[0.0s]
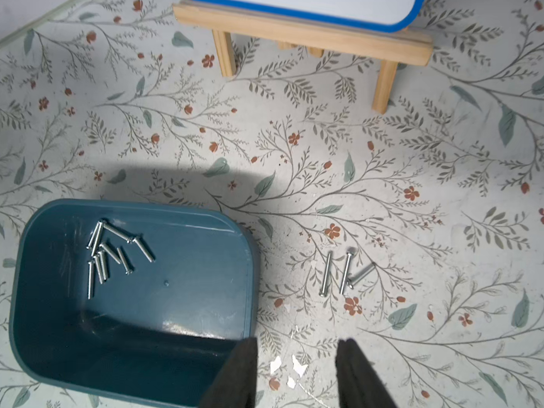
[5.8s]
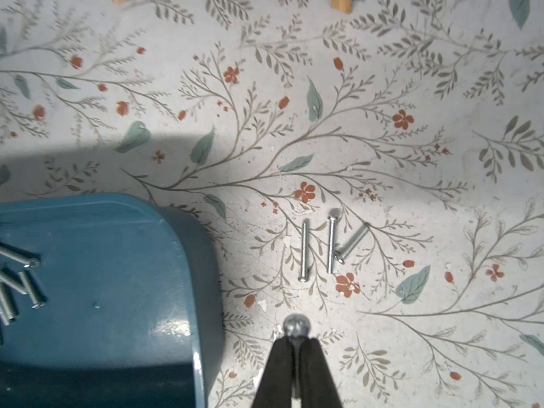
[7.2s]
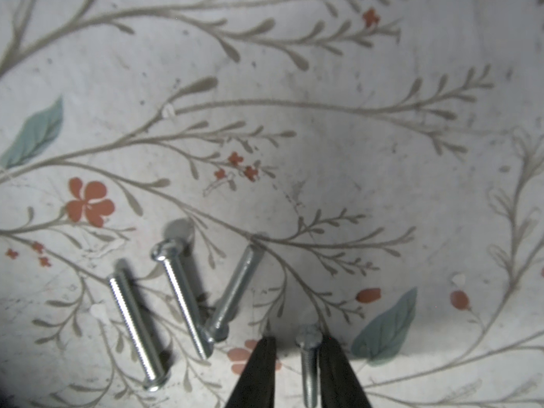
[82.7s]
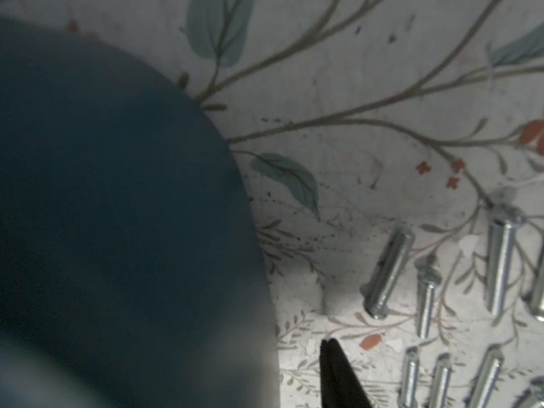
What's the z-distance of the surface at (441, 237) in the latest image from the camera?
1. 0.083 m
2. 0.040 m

1.

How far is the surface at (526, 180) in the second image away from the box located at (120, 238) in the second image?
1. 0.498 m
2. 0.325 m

2.

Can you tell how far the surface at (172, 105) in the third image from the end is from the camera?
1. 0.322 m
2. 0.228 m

2.

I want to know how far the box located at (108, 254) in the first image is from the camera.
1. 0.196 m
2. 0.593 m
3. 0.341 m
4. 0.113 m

3.

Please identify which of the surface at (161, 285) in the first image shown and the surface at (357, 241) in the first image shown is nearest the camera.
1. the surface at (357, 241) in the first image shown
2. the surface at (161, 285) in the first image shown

1.

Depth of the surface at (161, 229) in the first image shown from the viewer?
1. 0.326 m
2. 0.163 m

1.

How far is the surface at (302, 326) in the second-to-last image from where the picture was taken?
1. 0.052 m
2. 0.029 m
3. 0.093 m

3.

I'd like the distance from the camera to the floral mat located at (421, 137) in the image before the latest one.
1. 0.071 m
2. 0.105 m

1.

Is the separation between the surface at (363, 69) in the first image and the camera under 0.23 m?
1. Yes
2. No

2.

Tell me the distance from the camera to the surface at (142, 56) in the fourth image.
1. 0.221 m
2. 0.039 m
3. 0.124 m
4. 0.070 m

4.

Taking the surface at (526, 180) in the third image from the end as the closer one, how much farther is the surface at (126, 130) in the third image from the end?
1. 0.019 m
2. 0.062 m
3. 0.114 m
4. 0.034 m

2.

